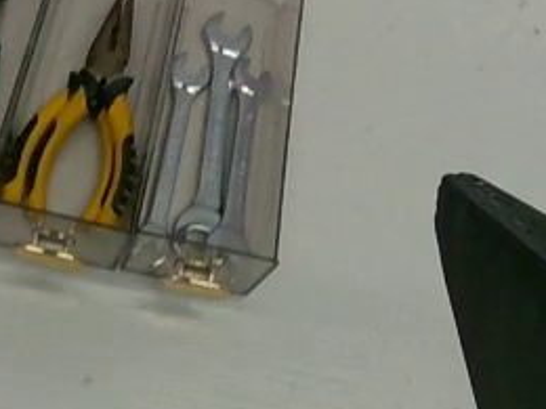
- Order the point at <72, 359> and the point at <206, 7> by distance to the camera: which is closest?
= point at <72, 359>
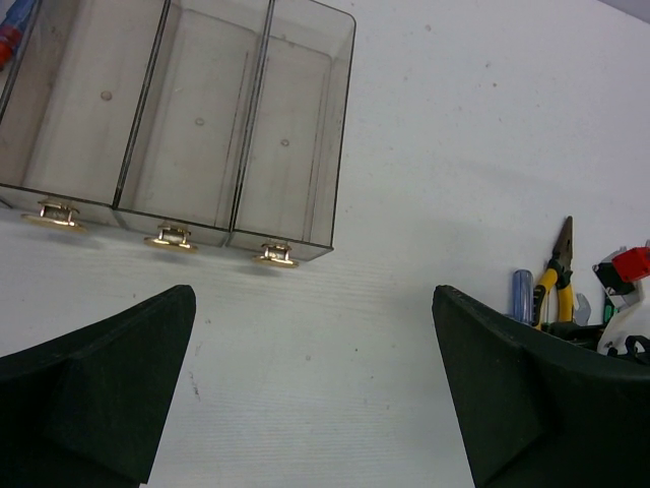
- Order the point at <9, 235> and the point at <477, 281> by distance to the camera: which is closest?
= point at <9, 235>
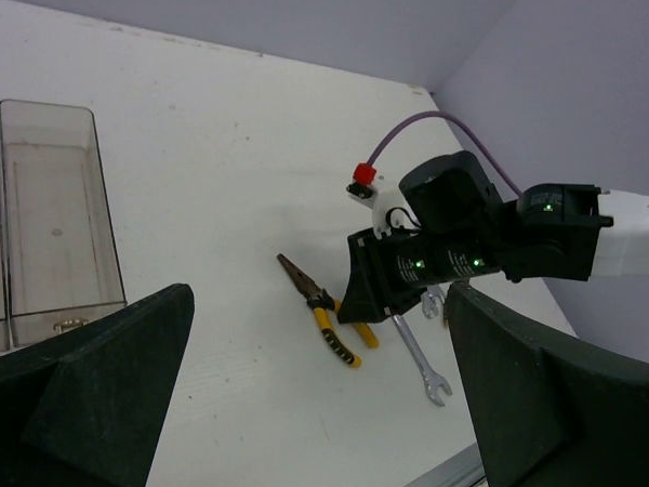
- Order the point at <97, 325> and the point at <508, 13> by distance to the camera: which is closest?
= point at <97, 325>
